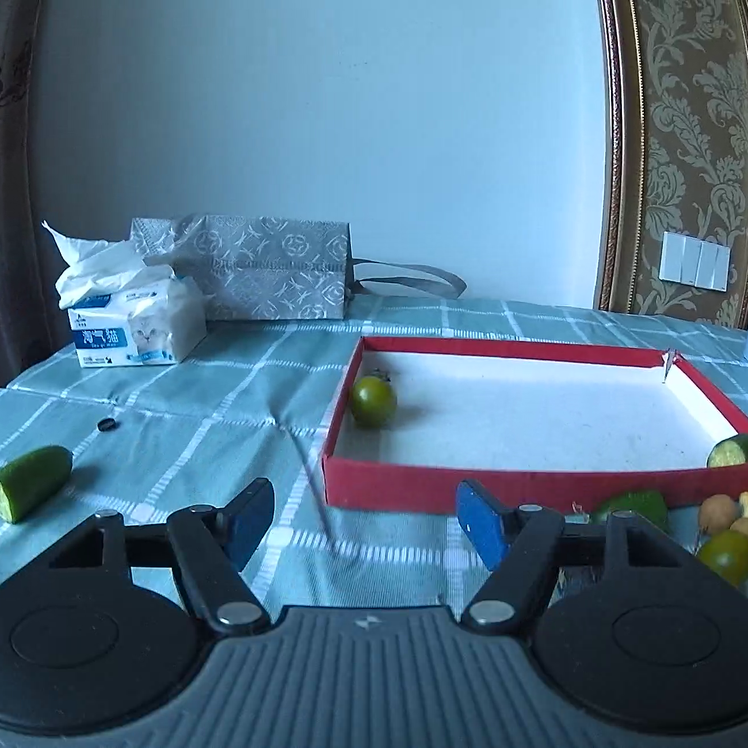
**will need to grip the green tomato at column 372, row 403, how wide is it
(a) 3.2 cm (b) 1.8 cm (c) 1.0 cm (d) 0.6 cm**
a

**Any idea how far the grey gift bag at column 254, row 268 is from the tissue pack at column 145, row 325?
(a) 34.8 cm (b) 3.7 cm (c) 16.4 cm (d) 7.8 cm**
c

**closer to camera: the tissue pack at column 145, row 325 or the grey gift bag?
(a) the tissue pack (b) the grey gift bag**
a

